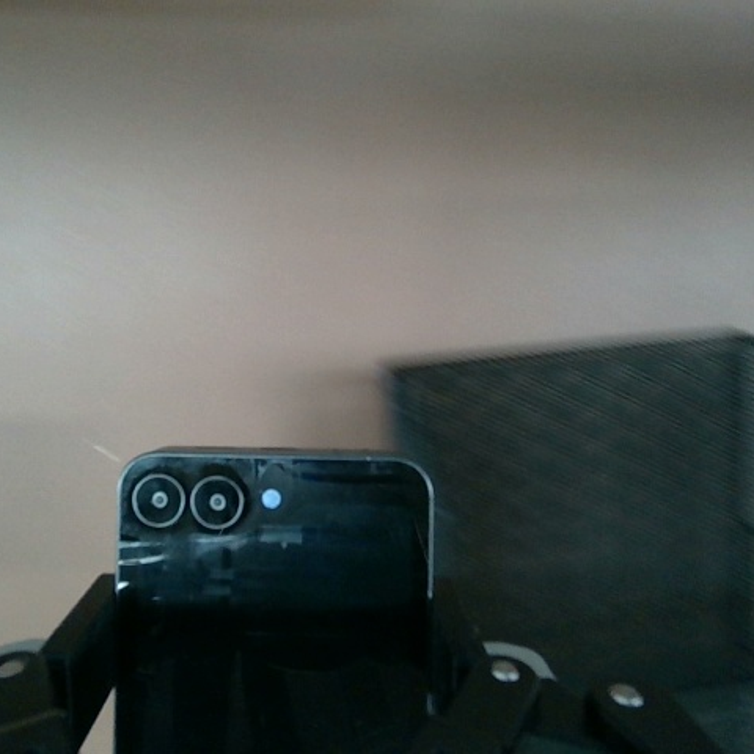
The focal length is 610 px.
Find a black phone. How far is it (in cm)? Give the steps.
Location: (274, 581)
Endpoints: (118, 600), (431, 600)
Apparent span = 431 − 118 = 313 px
Actual span ≈ 7.4 cm
Depth = focal length × actual span ÷ apparent span = 610 × 7.4 ÷ 313 = 14.4 cm
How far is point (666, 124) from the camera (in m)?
0.379
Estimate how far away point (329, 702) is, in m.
0.142
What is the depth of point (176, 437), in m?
0.376
